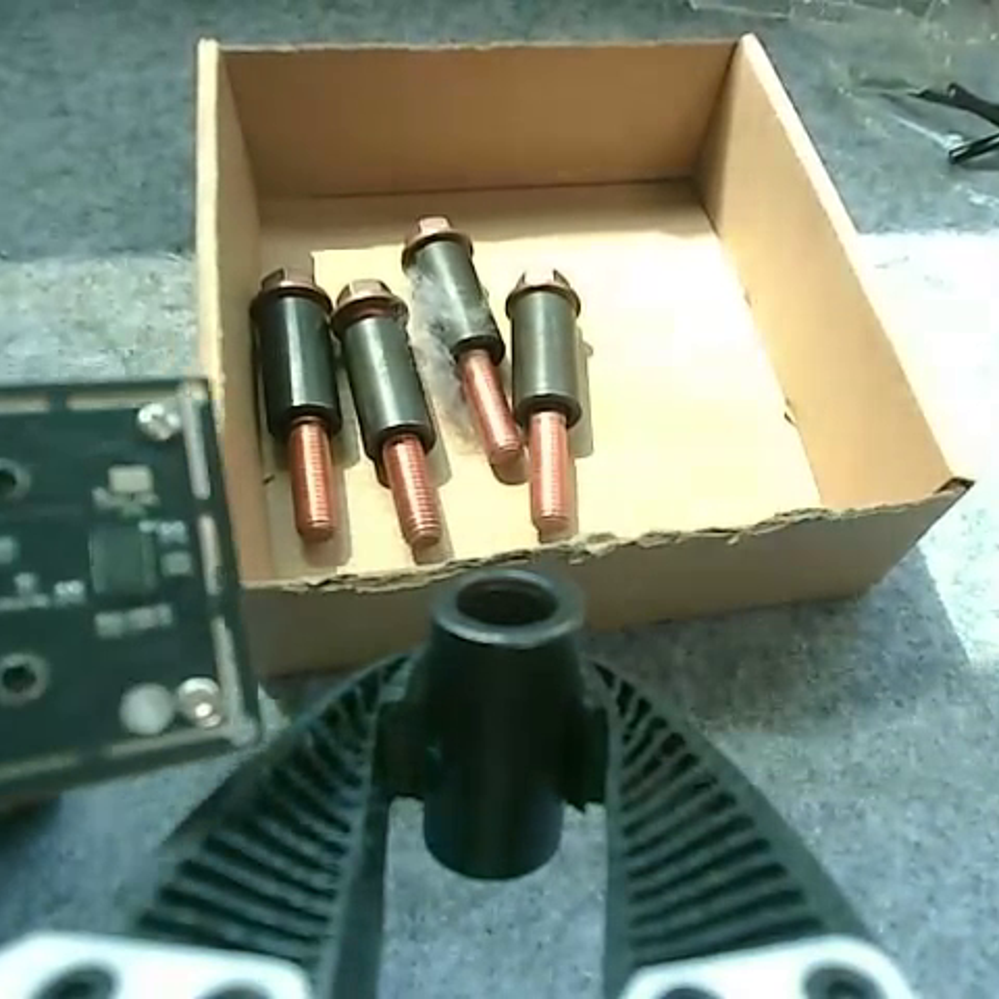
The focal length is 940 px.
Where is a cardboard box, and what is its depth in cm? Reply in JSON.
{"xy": [762, 463], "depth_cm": 25.3}
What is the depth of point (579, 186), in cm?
30.1
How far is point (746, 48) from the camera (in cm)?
26.5
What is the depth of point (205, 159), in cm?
21.4
